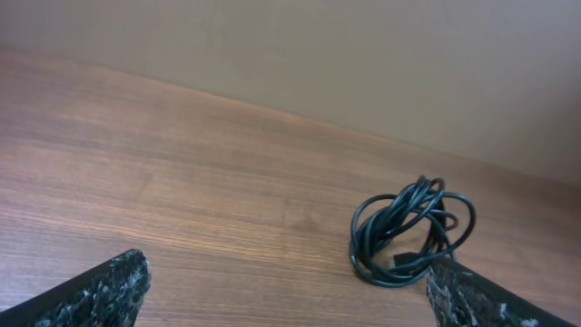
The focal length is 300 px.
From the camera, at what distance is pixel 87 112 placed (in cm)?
41.2

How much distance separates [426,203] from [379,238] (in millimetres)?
67

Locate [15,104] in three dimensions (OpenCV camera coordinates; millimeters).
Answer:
(-359, -79, 380)

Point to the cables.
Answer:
(408, 233)

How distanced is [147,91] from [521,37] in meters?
0.707

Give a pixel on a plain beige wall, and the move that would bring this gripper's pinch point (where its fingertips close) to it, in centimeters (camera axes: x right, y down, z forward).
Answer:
[363,54], offset (14.0, -24.3, 46.7)

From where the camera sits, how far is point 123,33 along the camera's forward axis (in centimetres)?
51.5

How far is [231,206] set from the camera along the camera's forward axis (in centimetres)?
34.4

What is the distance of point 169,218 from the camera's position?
0.995 feet

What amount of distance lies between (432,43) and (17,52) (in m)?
0.733

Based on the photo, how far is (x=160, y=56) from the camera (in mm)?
542

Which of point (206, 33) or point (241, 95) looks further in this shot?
point (241, 95)

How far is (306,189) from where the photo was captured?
1.367 feet

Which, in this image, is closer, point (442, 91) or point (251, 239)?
point (251, 239)

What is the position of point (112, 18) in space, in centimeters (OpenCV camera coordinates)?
(-30.8, -25.1, 50.1)

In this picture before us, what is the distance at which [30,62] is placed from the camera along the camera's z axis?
18.79 inches

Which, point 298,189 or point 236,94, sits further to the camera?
point 236,94

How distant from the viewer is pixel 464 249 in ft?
1.350

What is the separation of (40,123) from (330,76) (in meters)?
0.465
